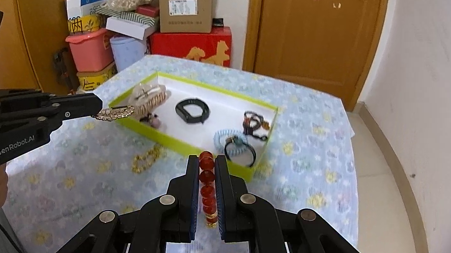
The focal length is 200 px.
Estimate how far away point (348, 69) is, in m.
1.004
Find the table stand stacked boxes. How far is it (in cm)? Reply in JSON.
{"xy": [186, 8], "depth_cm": 79.2}
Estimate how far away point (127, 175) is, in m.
0.256
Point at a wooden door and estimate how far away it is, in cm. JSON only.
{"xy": [317, 26], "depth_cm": 87.5}
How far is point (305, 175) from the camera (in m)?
0.258
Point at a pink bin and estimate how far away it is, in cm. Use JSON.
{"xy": [88, 51], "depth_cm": 80.0}
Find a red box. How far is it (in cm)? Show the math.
Position in the image: (193, 45)
Endpoints: (150, 46), (231, 46)
Apparent size = 231 - 150 = 81 px
Actual size ≈ 39.1 cm
Distance = focal length × actual size / apparent size = 200 × 39.1 / 81 = 96.5 cm
